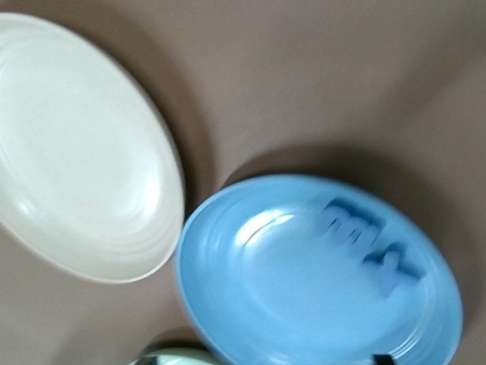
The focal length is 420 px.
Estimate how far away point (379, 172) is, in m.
0.247
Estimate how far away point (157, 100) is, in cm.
26.6
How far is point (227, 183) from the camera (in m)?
0.284
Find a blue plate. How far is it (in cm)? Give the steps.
Pixel: (308, 278)
Edge pixels: (183, 229), (453, 351)
Span in pixels = √((453 - 183)² + (351 - 229)²) = 296 px
Real span ≈ 19.2 cm
Depth = focal length × real span / span in pixels = 420 × 19.2 / 296 = 27.2 cm
